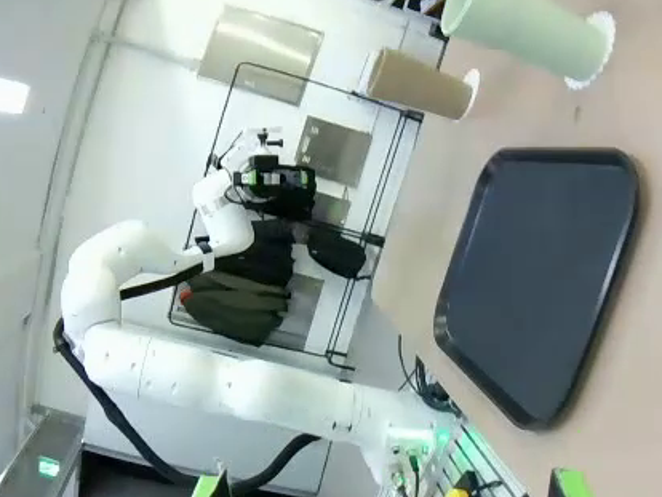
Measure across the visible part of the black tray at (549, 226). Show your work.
Real span ≈ 26.4 cm
Opposite edges: (489, 397), (574, 149)
Span in pixels = sqrt((574 - 489)^2 + (397 - 149)^2) = 262 px
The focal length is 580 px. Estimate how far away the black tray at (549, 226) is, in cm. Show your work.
Distance from the camera = focal length * real span / span in pixels = 580 * 26.4 / 262 = 58.4 cm
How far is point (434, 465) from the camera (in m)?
1.001
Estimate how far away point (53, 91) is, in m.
2.995
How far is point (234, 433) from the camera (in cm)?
444.4
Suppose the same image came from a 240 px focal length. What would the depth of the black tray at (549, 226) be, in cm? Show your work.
Distance from the camera = focal length * real span / span in pixels = 240 * 26.4 / 262 = 24.2 cm
